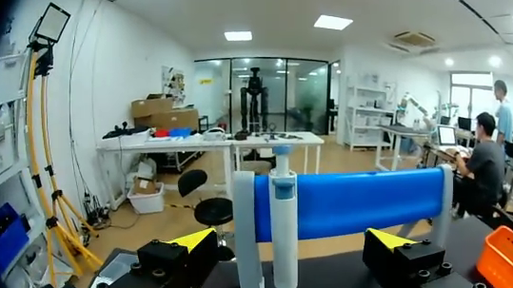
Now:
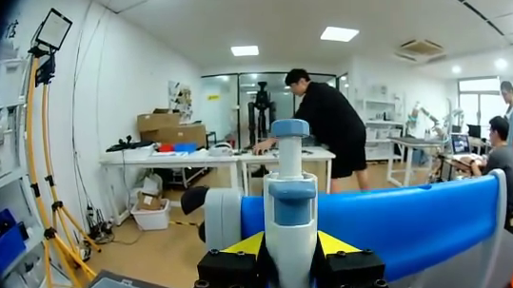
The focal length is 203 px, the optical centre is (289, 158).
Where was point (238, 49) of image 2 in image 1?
[231, 35]
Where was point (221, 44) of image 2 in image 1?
[215, 29]
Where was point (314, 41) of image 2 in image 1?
[307, 28]
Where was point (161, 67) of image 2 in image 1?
[155, 53]
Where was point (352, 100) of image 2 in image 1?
[344, 86]
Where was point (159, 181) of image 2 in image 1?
[153, 165]
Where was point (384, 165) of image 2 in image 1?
[373, 152]
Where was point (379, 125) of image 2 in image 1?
[369, 113]
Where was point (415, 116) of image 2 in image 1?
[404, 106]
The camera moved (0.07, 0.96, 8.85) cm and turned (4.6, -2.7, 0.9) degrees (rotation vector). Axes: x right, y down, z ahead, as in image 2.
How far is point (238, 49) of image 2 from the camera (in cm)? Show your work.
In image 1: (231, 35)
Lens distortion: too large to triangulate
Estimated depth ≈ 397.1 cm
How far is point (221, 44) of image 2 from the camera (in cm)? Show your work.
In image 1: (215, 29)
Lens distortion: too large to triangulate
Estimated depth ≈ 356.3 cm
